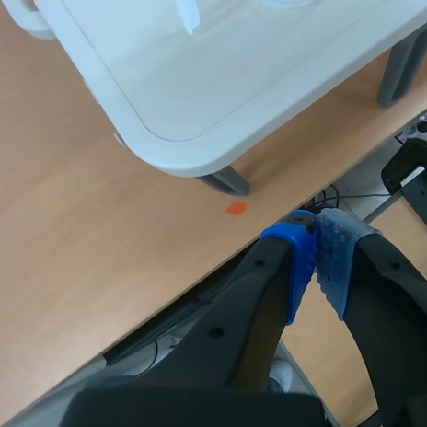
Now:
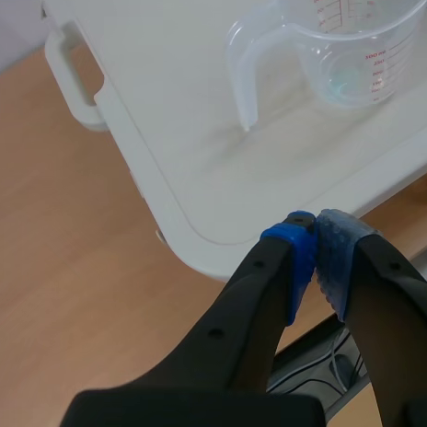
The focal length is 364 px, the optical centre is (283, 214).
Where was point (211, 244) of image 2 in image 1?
[165, 141]
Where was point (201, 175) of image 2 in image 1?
[150, 78]
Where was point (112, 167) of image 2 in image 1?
[67, 82]
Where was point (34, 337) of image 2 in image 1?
[17, 249]
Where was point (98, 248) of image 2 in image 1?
[65, 164]
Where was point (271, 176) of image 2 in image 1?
[215, 77]
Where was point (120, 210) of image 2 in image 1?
[81, 126]
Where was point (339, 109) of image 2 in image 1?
[277, 10]
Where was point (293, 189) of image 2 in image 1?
[236, 88]
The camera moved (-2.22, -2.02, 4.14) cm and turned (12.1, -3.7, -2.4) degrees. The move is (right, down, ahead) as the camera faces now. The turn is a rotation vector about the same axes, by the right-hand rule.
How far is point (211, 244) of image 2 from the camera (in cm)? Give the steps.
Match in image 1: (165, 141)
Lens distortion: small
Without the rotation = (165, 141) rotated by (-12.1, 3.7, 2.4) degrees = (194, 215)
Disparity in y = 215 − 244 = -29 px
Pixels from centre = 215 − 214 = 1 px
Depth = (focal length × move down − pixels from centre × move ahead) / disparity = (364 × (-2.02) − 1 × 4.14) / (-29) = (-735.28 − 4.14) / (-29) = -739.42 / (-29) = 25.5 cm
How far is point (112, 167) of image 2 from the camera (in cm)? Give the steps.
Match in image 1: (67, 82)
Lens distortion: small
Without the rotation = (67, 82) rotated by (-12.1, 3.7, 2.4) degrees = (111, 159)
Disparity in y = 159 − 167 = -8 px, too small to triangulate
Depth by eye ≈ 56.8 cm
